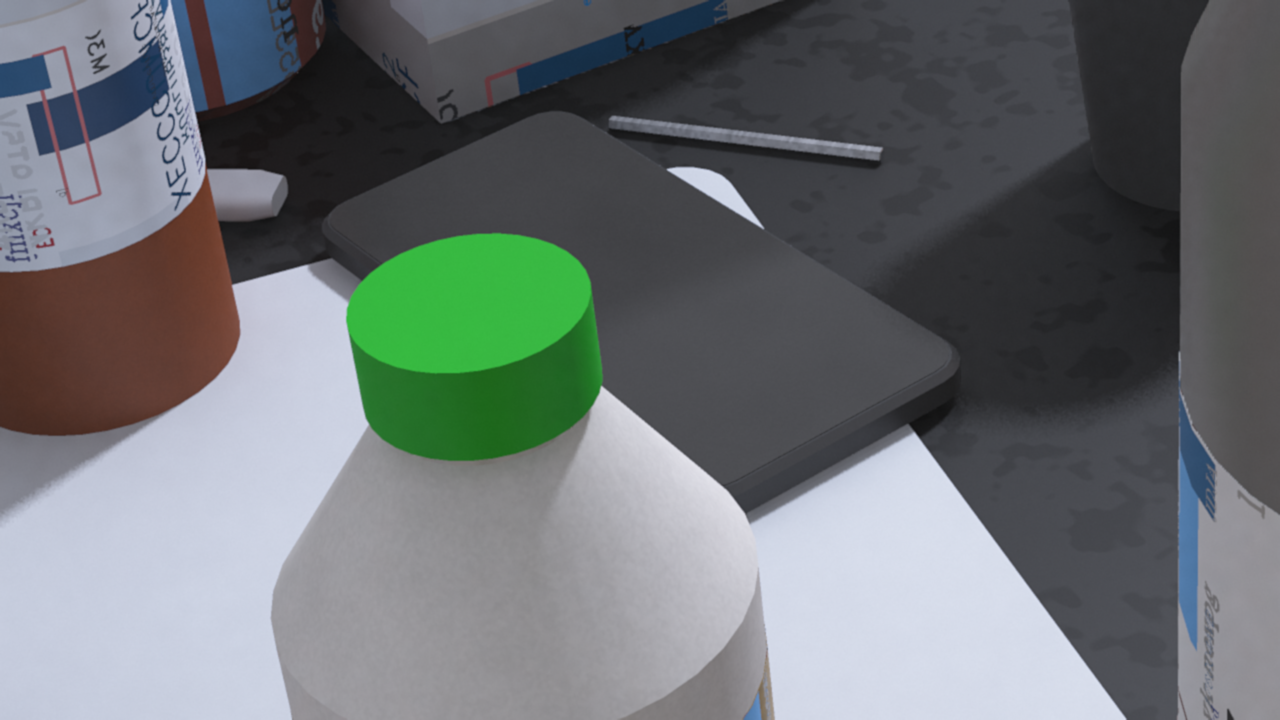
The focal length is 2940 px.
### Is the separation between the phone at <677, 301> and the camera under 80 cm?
Yes.

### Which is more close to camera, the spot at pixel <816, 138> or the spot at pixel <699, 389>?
The spot at pixel <699, 389> sits closer.

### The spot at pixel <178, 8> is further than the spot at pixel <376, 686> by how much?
by 31.0 cm

